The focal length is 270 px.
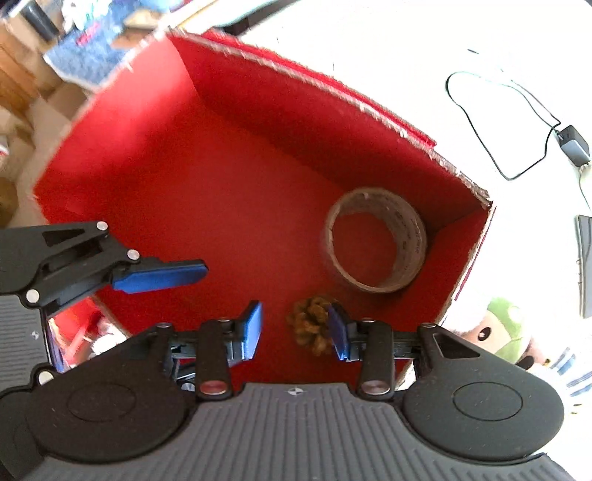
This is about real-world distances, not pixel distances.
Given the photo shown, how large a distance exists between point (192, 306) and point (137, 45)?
0.389m

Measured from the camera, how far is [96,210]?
216 millimetres

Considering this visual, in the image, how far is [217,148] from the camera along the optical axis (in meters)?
0.250

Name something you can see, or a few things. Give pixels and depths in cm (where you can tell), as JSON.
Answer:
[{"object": "pine cone", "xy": [311, 328], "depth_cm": 20.7}, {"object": "tape roll", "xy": [376, 241], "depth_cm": 22.4}, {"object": "red box", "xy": [222, 178], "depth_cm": 24.4}, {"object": "plush toy", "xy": [500, 329]}]

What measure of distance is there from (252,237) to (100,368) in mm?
185

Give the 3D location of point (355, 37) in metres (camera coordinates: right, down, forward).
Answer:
(0.083, -0.278, 0.292)

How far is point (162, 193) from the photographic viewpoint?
242 millimetres

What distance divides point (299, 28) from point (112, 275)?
37.3cm

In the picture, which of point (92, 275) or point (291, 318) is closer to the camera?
point (92, 275)

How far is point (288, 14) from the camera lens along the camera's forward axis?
0.303 meters

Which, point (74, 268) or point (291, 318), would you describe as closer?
point (74, 268)

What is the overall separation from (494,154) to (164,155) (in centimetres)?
37.8

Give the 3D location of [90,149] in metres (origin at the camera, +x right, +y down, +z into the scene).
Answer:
(-0.171, -0.077, 0.174)

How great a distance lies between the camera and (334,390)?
0.055 meters

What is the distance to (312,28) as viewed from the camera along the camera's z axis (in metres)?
0.295

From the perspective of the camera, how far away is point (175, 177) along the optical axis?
0.804 ft

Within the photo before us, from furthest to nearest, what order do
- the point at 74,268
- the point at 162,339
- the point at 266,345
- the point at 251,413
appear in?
the point at 266,345 > the point at 74,268 > the point at 162,339 > the point at 251,413

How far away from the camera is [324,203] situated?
9.34 inches
